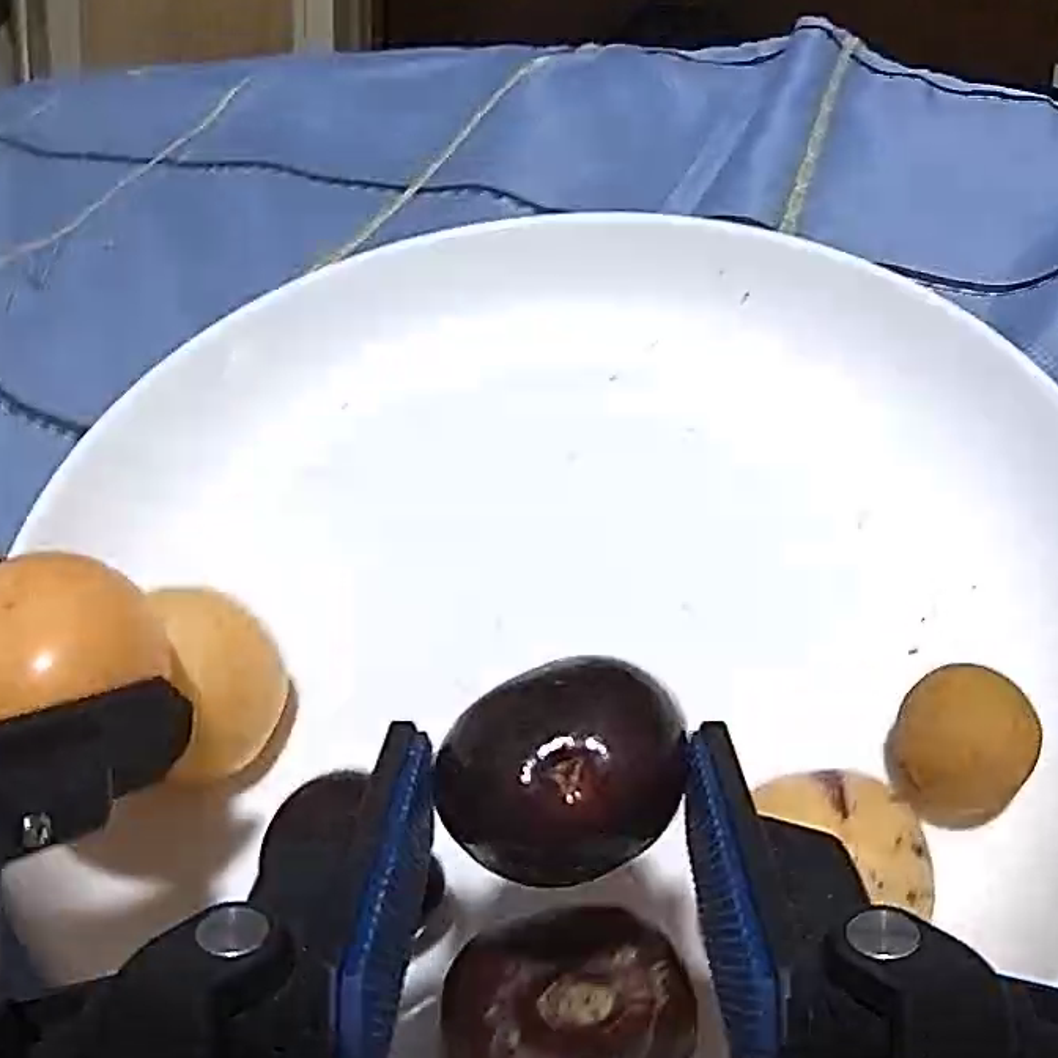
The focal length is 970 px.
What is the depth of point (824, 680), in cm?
20.3
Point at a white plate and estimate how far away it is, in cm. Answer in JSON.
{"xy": [726, 460], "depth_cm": 25.0}
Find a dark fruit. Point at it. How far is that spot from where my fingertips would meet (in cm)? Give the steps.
Where the fingertips would meet: pixel (570, 773), depth ~ 12.9 cm
Dark fruit: pixel (559, 772), depth ~ 10.7 cm
Ahead = object depth - fingertip depth = 10.7 - 12.9 = -2.2 cm
Right of the fingertips ~ -0.1 cm
Down from the fingertips ~ -0.7 cm
Total distance = sqrt(ahead**2 + right**2 + down**2) = sqrt((-2.2)**2 + (-0.1)**2 + (-0.7)**2) = 2.3 cm
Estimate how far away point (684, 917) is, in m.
0.163
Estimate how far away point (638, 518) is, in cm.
24.1
